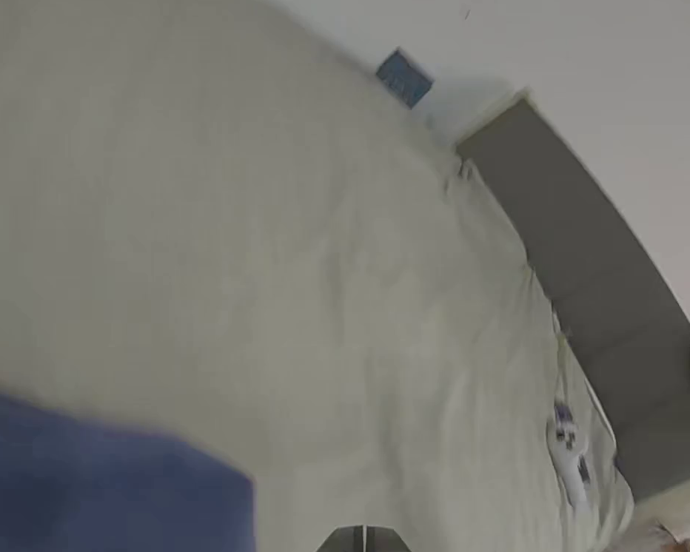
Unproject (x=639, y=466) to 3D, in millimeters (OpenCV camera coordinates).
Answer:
(582, 353, 628)

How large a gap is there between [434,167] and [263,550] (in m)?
0.922

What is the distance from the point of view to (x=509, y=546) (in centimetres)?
35.8

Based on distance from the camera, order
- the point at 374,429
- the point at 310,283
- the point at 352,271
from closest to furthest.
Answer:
the point at 374,429, the point at 310,283, the point at 352,271

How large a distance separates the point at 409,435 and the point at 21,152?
1.268ft

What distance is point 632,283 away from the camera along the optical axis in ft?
2.568

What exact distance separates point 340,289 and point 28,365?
287mm

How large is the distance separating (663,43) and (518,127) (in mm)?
767

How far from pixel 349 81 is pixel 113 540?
0.986m

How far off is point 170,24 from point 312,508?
60.6cm

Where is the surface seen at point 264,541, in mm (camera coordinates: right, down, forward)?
(-49, 150, 205)

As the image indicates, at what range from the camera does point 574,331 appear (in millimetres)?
838

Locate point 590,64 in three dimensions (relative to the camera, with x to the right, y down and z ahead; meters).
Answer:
(0.817, -0.767, 1.187)

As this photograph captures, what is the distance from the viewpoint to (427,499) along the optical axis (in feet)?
1.047

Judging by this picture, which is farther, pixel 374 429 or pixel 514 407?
pixel 514 407

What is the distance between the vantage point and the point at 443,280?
60.8 centimetres

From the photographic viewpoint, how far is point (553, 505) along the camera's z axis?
478 mm

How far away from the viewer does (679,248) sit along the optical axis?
2.295 m

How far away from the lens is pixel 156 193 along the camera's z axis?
303mm

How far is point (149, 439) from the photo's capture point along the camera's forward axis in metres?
0.196

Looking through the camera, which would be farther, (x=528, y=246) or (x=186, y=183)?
(x=528, y=246)

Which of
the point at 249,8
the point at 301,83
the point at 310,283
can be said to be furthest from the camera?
the point at 249,8

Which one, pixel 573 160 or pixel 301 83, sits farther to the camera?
pixel 573 160
